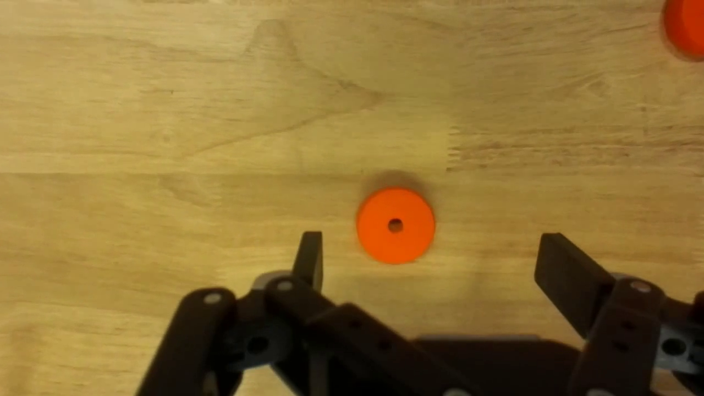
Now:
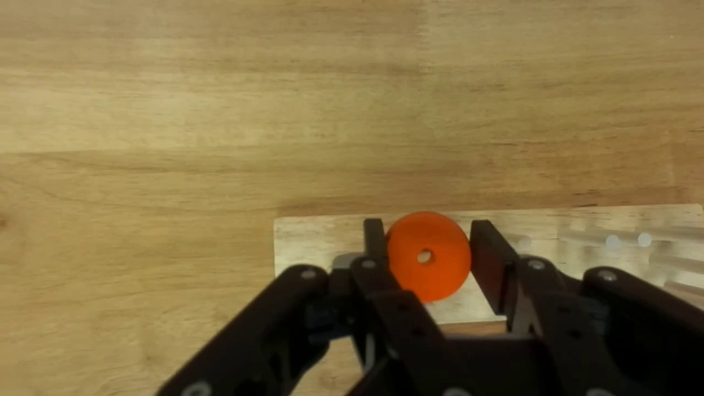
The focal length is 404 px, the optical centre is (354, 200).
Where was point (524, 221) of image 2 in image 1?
out of view
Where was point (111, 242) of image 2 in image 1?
out of view
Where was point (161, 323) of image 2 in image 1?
out of view
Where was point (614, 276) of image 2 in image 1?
on the gripper
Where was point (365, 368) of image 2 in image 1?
on the gripper
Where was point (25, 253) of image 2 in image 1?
out of view
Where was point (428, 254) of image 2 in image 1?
moved
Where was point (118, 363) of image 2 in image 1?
out of view
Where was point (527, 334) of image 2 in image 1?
on the gripper
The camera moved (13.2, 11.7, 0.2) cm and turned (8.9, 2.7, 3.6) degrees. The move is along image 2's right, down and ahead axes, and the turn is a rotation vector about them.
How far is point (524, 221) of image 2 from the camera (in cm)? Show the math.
Match in image 1: out of view, so can't triangulate
Estimated depth ≈ 19.5 cm
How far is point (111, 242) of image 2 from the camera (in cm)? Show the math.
Match in image 1: out of view, so can't triangulate
Estimated depth ≈ 19.2 cm
